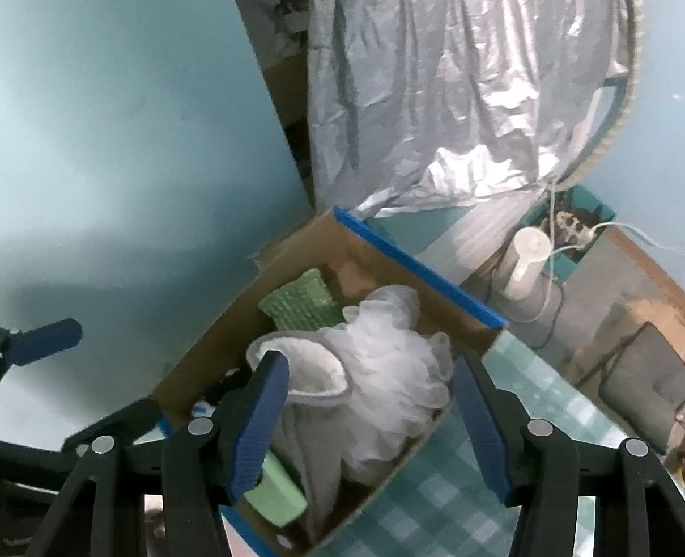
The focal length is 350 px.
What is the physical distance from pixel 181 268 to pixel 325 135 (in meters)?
0.231

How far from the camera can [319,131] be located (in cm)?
34.0

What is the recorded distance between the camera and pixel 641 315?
0.939 metres

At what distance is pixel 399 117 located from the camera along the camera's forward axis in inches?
15.18

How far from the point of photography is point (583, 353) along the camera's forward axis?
95.0cm

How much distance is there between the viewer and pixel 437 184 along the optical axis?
501 mm

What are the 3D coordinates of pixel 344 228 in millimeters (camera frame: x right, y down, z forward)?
(2, -57, 399)

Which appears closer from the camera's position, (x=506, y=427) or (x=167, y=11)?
(x=506, y=427)

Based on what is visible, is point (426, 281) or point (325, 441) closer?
point (325, 441)

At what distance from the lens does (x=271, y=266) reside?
36.5 cm

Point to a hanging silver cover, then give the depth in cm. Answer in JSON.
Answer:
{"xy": [460, 63], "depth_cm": 35.4}

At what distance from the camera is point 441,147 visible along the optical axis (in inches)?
18.56

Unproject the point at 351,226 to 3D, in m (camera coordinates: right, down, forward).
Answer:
(0.010, -0.057, 0.383)

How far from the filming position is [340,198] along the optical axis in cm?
42.5

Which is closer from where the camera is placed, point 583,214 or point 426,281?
point 426,281

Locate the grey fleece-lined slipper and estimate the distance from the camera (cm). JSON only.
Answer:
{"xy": [302, 375], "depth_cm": 28.1}

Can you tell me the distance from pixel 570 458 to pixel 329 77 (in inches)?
13.88

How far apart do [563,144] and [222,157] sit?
53.4cm

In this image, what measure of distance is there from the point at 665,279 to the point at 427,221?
1.088m
